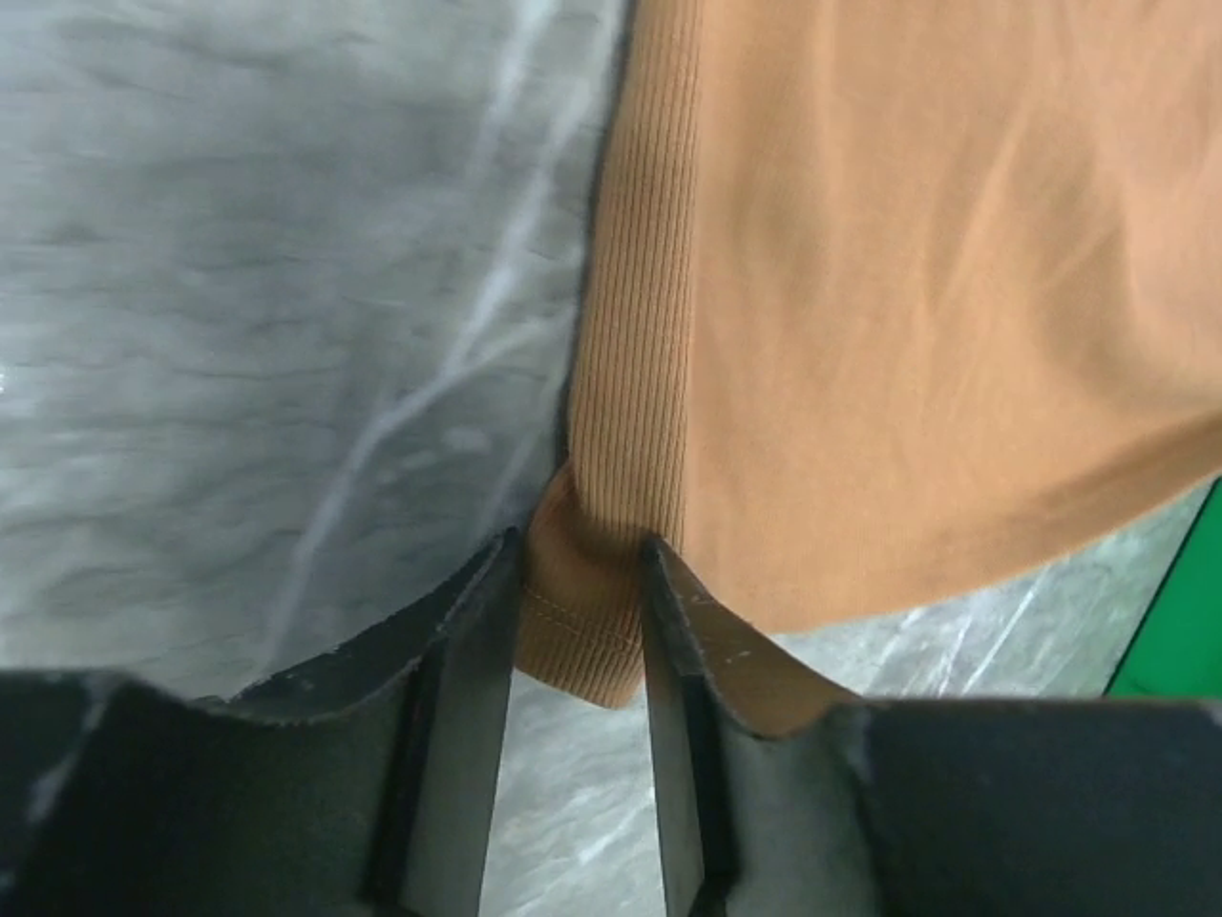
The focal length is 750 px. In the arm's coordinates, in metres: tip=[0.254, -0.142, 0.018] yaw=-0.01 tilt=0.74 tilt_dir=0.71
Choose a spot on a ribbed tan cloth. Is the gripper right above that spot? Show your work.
Ribbed tan cloth: at (902, 342)
Going straight down, the gripper lands at: (566, 542)
Error right in the image ≈ 0.101 m
Error up in the image ≈ 0.028 m
Image right, in the arm's axes = (cos(yaw), sin(yaw)) = (cos(-0.01), sin(-0.01)) = (1.000, -0.010)
Image up, in the arm's axes = (-sin(yaw), cos(yaw)) = (0.010, 1.000)
Move = error right × image right + error up × image up = 0.101 × (1.000, -0.010) + 0.028 × (0.010, 1.000) = (0.101, 0.027) m
New position = tip + move = (0.254, -0.142) + (0.101, 0.027) = (0.355, -0.115) m
Distance to move = √(0.101² + 0.027²) = 0.105 m
Lined up (within 0.02 m)? 0.105 ≥ 0.02, so no
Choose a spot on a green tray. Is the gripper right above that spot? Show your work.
Green tray: at (1173, 658)
Going straight down, the gripper lands at: (566, 542)
Error right in the image ≈ 0.354 m
Error up in the image ≈ -0.172 m
Image right, in the arm's axes = (cos(yaw), sin(yaw)) = (cos(-0.01), sin(-0.01)) = (1.000, -0.010)
Image up, in the arm's axes = (-sin(yaw), cos(yaw)) = (0.010, 1.000)
Move = error right × image right + error up × image up = 0.354 × (1.000, -0.010) + (-0.172) × (0.010, 1.000) = (0.352, -0.176) m
New position = tip + move = (0.254, -0.142) + (0.352, -0.176) = (0.606, -0.318) m
Distance to move = √(0.352² + (-0.176)²) = 0.394 m
Lined up (within 0.02 m)? 0.394 ≥ 0.02, so no
